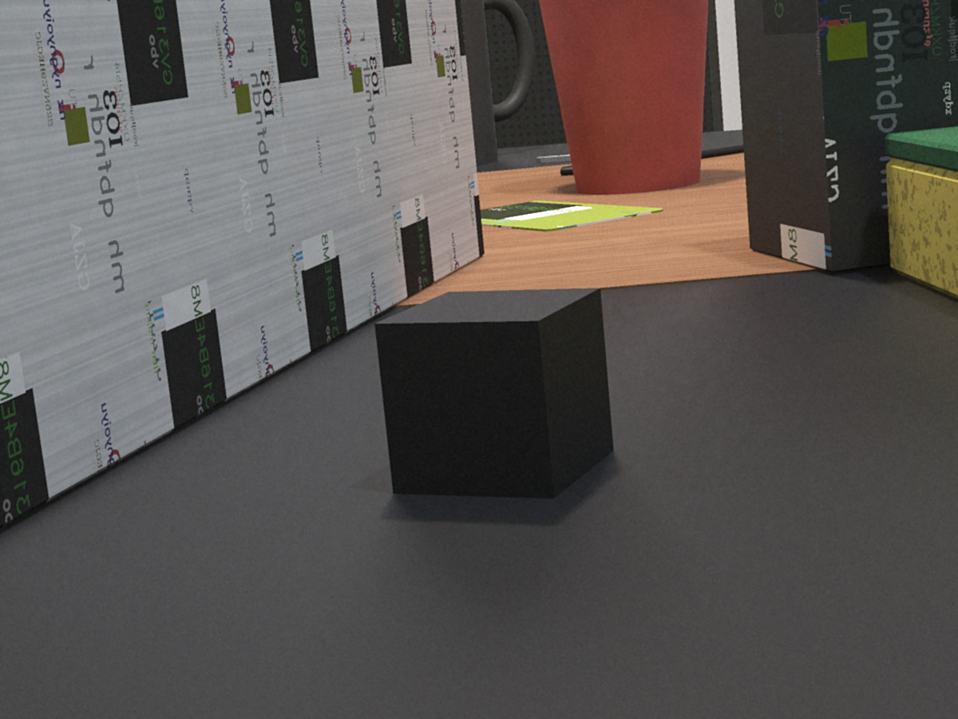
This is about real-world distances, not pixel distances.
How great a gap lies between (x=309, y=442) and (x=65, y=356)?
4.9 centimetres

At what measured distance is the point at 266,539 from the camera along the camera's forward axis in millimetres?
258

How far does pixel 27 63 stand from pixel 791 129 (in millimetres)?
238

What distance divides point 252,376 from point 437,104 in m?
0.161

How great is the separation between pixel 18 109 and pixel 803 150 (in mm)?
238

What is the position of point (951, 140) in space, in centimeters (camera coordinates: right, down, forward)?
(11.3, -5.2, 40.0)

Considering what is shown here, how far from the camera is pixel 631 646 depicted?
0.200m

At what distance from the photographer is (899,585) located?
211 millimetres

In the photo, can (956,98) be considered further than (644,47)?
No

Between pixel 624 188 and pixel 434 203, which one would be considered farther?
pixel 624 188

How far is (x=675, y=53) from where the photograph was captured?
2.225 feet

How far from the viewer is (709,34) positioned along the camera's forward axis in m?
2.389

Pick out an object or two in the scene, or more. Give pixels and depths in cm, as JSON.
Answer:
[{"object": "cube", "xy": [496, 392], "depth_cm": 26.4}]

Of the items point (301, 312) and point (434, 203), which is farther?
point (434, 203)

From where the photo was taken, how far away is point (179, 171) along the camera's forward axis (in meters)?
0.340

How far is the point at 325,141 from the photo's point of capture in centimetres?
41.7

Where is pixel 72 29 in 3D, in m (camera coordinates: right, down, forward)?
(-0.073, -0.059, 0.302)

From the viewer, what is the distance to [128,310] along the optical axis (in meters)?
0.318
